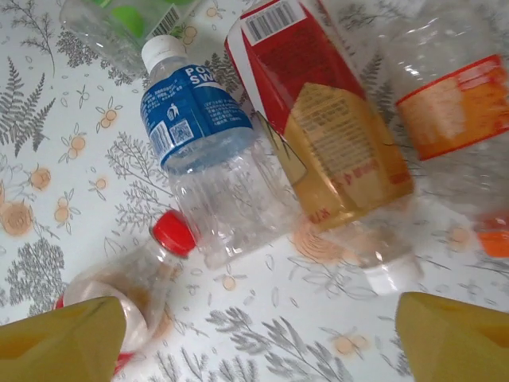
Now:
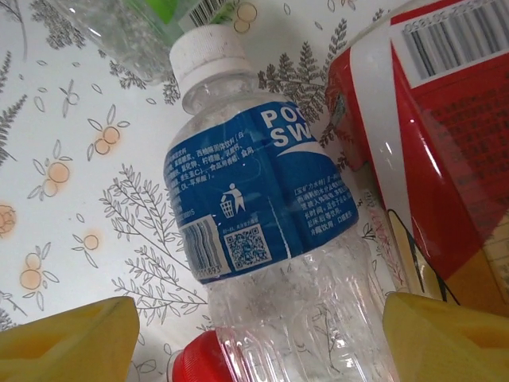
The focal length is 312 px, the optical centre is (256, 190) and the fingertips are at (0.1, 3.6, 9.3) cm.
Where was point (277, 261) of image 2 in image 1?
[197, 138]
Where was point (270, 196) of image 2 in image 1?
[191, 107]
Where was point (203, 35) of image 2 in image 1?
[157, 40]
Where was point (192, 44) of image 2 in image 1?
[152, 45]
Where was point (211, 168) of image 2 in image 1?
[162, 99]
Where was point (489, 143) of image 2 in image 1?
[287, 66]
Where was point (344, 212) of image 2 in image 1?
[235, 116]
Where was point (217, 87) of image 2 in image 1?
[168, 65]
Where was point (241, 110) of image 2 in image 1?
[175, 70]
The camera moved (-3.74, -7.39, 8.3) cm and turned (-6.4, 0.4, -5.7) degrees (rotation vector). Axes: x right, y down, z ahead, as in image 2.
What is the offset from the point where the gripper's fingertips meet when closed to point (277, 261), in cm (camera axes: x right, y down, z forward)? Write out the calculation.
In image 1: (197, 138)
Lens distortion: small
Corrected for the turn = (197, 138) rotated by (6.4, -0.4, 5.7) degrees = (201, 95)
Disparity in y = 95 - 261 = -166 px
Pixels from centre = 95 - 190 = -95 px
Depth = (focal length * move down - pixels from centre * move ahead) / disparity = (312 * (-7.39) - (-95) * 8.3) / (-166) = (-2305.68 - (-788.5)) / (-166) = -1517.18 / (-166) = 9.1 cm
Right of the camera = (x - centre x) * depth / focal length = (277 - 256) * 9.1 / 312 = 0.6 cm
Down from the camera = (y - centre y) * depth / focal length = (261 - 190) * 9.1 / 312 = 2.1 cm
Offset = (right, down, depth) - fingertips = (0.6, 2.1, 9.1) - (0.1, 3.6, 9.3) = (0.5, -1.5, -0.2) cm
If I closed now, would that point be between the fingertips? maybe
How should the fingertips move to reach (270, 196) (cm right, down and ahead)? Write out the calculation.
In image 1: (191, 107)
Lens distortion: small
Corrected for the turn = (191, 107) rotated by (6.4, -0.4, 5.7) degrees = (197, 62)
Disparity in y = 62 - 196 = -134 px
Pixels from centre = 62 - 190 = -128 px
Depth = (focal length * move down - pixels from centre * move ahead) / disparity = (312 * (-7.39) - (-128) * 8.3) / (-134) = (-2305.68 - (-1062.4)) / (-134) = -1243.28 / (-134) = 9.3 cm
Right of the camera = (x - centre x) * depth / focal length = (270 - 256) * 9.3 / 312 = 0.4 cm
Down from the camera = (y - centre y) * depth / focal length = (196 - 190) * 9.3 / 312 = 0.2 cm
Offset = (right, down, depth) - fingertips = (0.4, 0.2, 9.3) - (0.1, 3.6, 9.3) = (0.3, -3.4, 0.0) cm
If I closed now, would that point be between the fingertips? no
